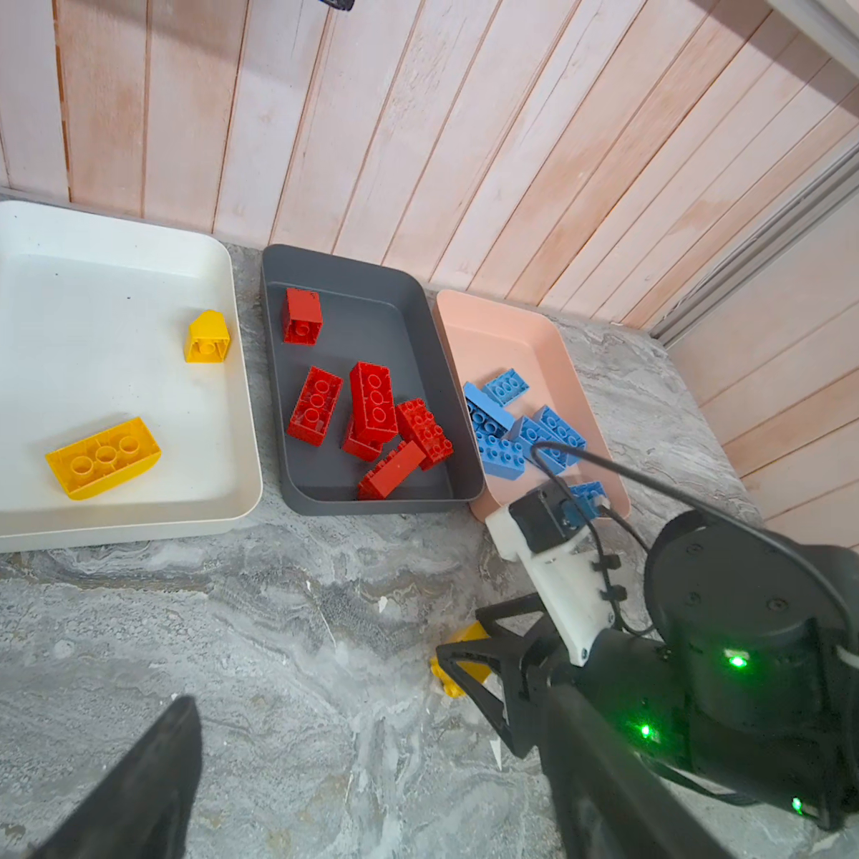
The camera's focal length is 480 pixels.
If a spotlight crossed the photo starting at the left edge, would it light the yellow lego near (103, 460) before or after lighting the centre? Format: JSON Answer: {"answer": "before"}
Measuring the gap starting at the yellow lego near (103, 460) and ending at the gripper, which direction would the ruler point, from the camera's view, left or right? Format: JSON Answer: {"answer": "right"}
